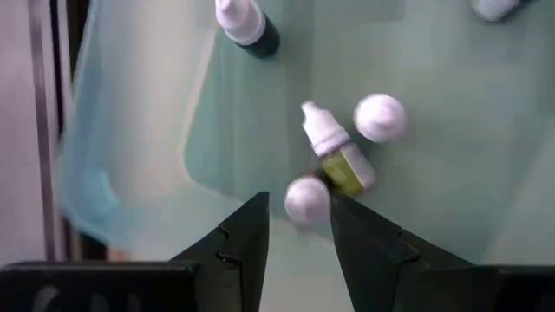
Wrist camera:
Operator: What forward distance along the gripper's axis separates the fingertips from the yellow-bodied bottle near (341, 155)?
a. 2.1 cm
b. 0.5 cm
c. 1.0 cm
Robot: a
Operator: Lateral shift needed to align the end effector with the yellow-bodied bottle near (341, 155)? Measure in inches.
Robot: right by 0.7 in
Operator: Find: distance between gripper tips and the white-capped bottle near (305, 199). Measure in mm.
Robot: 4 mm
